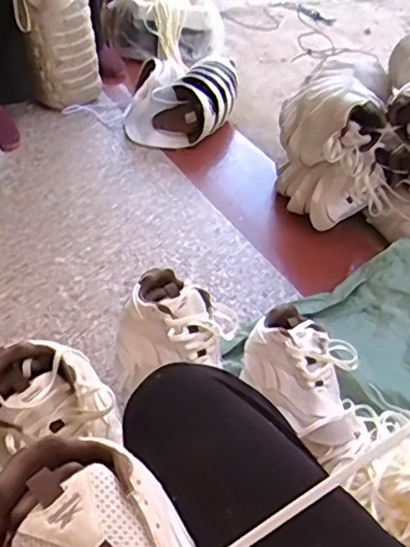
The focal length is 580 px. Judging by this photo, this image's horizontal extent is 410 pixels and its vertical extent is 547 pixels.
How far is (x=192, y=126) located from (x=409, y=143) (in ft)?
1.91

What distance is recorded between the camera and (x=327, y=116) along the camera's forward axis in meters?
1.12

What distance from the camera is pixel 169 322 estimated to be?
80.2cm

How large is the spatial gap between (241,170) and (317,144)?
27.8 cm

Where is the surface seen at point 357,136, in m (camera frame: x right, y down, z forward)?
(0.307, -0.276, 1.145)

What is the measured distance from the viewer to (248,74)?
1948mm

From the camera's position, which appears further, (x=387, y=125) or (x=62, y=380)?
(x=387, y=125)

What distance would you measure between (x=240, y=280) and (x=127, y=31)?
98.9 centimetres

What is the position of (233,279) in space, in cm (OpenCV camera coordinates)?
(5.7, 1.3, 116.5)

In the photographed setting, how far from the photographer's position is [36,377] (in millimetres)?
679

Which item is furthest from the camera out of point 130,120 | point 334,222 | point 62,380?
point 130,120

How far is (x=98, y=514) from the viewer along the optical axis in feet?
1.24

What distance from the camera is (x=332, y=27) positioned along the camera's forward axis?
7.951 feet

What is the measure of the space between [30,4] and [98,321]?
803 mm

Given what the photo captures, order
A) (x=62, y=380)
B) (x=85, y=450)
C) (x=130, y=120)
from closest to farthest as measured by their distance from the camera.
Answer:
(x=85, y=450)
(x=62, y=380)
(x=130, y=120)

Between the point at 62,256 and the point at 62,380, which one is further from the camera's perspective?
the point at 62,256

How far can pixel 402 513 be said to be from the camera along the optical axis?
30.20 inches

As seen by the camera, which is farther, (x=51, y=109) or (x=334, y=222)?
(x=51, y=109)

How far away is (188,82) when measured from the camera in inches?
57.27

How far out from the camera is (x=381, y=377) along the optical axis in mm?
992

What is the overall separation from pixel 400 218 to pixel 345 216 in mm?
118

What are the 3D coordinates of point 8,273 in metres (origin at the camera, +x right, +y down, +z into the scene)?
(-0.380, -0.002, 1.147)

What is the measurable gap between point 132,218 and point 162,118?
378 millimetres
